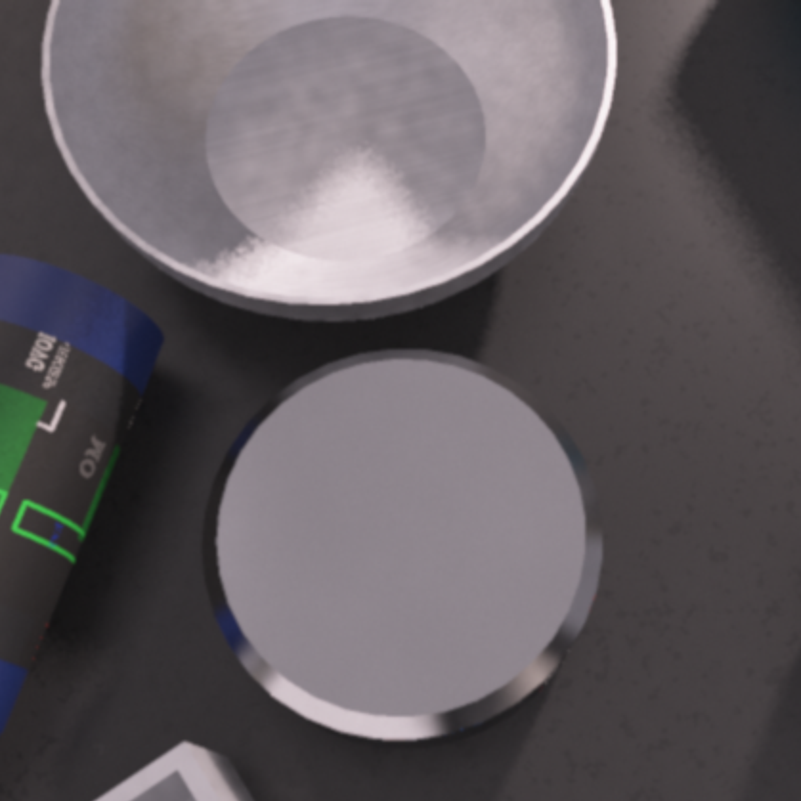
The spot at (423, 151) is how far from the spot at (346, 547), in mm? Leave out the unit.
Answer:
119
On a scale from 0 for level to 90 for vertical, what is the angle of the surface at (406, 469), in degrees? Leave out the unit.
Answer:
0
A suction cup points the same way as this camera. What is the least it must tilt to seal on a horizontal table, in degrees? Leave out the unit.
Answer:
20
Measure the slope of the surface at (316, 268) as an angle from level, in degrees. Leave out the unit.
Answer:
31
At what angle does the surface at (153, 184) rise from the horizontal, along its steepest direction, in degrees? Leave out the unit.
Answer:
39
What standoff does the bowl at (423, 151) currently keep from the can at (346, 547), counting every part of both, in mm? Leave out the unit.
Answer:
9
